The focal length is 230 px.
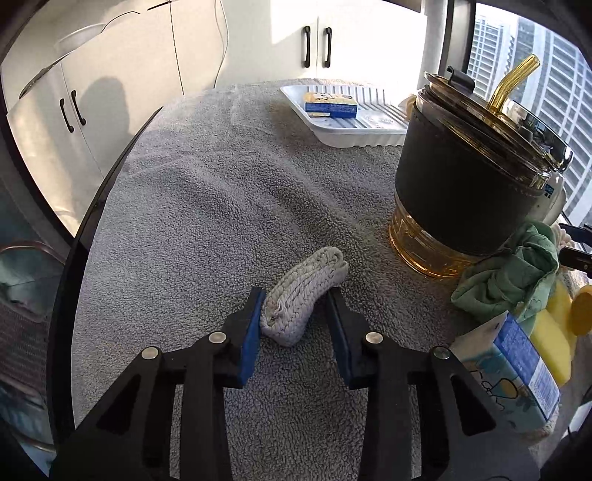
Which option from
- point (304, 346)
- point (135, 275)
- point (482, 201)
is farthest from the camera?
point (135, 275)

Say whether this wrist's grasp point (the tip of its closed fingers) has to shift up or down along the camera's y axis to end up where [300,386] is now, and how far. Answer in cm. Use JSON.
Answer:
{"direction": "down", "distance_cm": 3.9}

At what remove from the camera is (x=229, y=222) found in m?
0.163

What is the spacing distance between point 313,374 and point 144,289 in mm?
118

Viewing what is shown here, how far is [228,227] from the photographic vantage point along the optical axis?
0.525 feet

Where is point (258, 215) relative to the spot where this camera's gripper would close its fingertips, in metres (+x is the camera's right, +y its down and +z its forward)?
(-0.026, -0.050, 0.037)

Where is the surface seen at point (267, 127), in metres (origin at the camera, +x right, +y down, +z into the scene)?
(-0.034, -0.139, 0.268)

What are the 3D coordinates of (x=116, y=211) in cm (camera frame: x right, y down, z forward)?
(-17.7, -2.5, 17.6)

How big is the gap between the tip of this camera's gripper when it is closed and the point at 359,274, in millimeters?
42

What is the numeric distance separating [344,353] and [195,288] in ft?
0.321

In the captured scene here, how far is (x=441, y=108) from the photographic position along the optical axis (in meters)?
0.070

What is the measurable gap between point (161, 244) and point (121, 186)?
0.124m

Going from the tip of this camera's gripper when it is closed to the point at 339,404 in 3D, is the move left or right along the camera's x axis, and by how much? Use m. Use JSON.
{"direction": "right", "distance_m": 0.022}

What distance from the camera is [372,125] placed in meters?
0.280

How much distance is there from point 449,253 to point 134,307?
0.637 feet

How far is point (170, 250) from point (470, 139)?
18.5 centimetres

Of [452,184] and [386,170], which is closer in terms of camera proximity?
[452,184]

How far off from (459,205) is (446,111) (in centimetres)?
4.1

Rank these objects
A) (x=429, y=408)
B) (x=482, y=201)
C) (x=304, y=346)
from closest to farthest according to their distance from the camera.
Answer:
(x=429, y=408) < (x=482, y=201) < (x=304, y=346)

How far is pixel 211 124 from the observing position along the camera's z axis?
0.283m

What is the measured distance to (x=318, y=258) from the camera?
0.389 feet

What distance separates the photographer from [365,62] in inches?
20.56

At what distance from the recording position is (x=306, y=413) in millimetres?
86

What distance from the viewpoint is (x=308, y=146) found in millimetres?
233

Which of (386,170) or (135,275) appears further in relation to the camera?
(386,170)

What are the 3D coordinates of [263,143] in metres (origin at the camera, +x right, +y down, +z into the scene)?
(-0.033, -0.103, 0.238)
